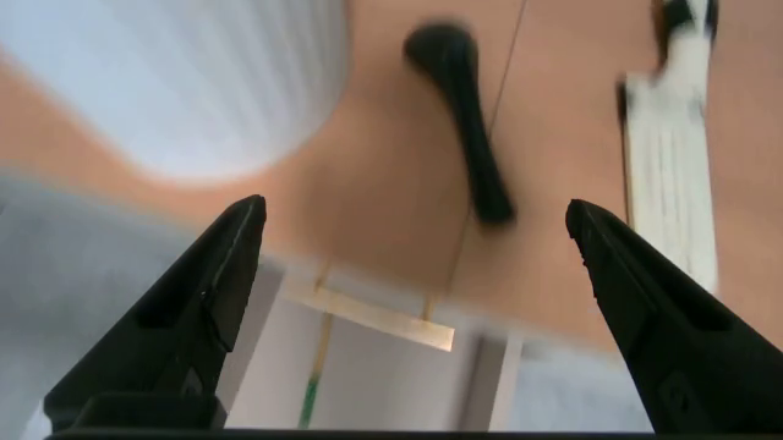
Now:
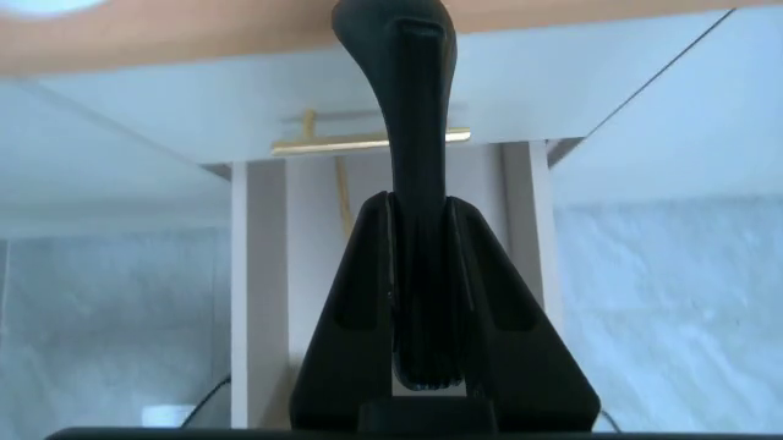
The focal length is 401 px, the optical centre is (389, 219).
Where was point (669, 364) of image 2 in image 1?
out of view
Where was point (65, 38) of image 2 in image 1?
[154, 202]
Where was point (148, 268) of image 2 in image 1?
[124, 283]
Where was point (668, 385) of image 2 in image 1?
out of view
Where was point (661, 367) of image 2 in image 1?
out of view
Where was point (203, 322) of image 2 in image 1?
hidden
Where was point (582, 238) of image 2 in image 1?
[540, 415]
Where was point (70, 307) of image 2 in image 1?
[31, 292]
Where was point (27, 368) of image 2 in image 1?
out of view
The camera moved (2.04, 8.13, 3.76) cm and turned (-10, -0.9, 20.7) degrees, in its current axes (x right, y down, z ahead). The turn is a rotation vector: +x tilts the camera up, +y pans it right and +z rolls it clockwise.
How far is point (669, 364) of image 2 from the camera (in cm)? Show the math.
In image 1: out of view, so can't triangulate
Estimated depth ≈ 79.1 cm
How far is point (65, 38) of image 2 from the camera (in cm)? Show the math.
In image 1: (154, 202)
Lens distortion: small
With the camera's turn undone = (154, 202) rotated by (10, 0.9, -20.7) degrees = (158, 216)
Disparity in y = 216 − 38 = 178 px
Pixels from centre = 216 − 219 = -3 px
Depth = (focal length × move down − pixels from centre × move ahead) / disparity = (401 × 8.13 − (-3) × 3.76) / 178 = (3260.13 − (-11.28)) / 178 = 3271.41 / 178 = 18.4 cm
